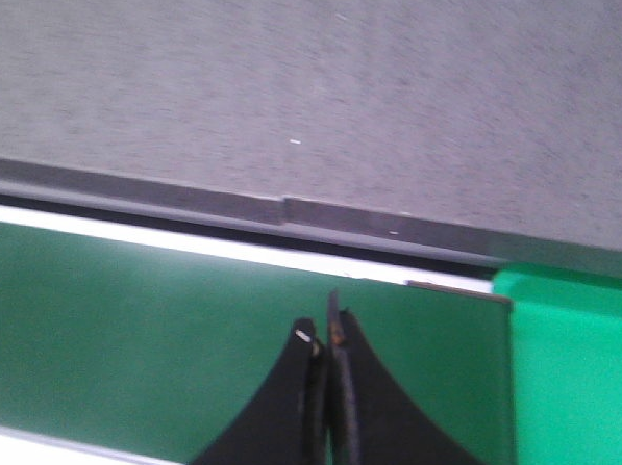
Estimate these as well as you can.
- Can you tell how far pixel (427, 434) is from the camera?
A: 5 cm B: 7 cm
- B
- From the viewpoint of this shot, is the bright green block located at (585, 372) under 33 cm away?
A: Yes B: No
- B
- what is distance of pixel (26, 443) to the camera
A: 34 cm B: 17 cm C: 9 cm D: 67 cm
- A
- please estimate depth for pixel (346, 75)
A: 25 cm B: 48 cm
- B
- Please report the distance between the lens and the belt located at (141, 321).
A: 78 cm B: 163 cm C: 37 cm D: 340 cm
- C
